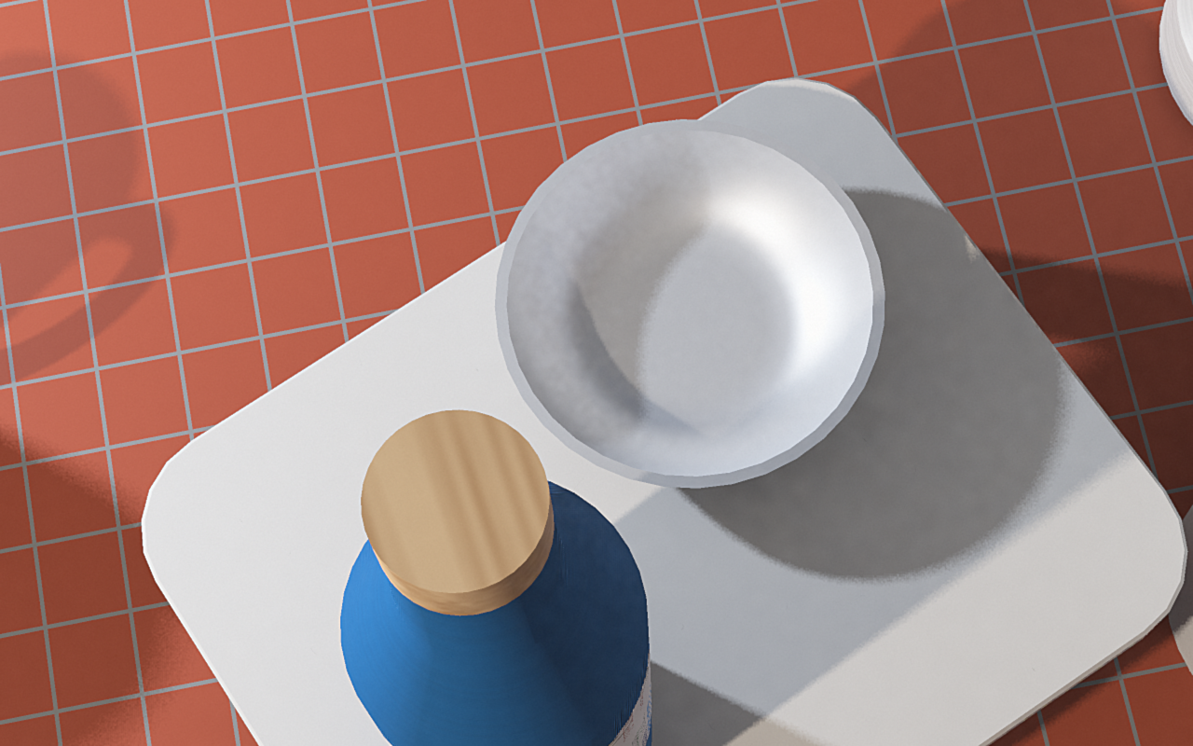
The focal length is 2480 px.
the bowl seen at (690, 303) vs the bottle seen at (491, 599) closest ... the bottle
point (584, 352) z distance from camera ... 63.7 cm
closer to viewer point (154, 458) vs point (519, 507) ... point (519, 507)
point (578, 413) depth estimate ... 62.4 cm
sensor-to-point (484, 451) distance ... 39.5 cm
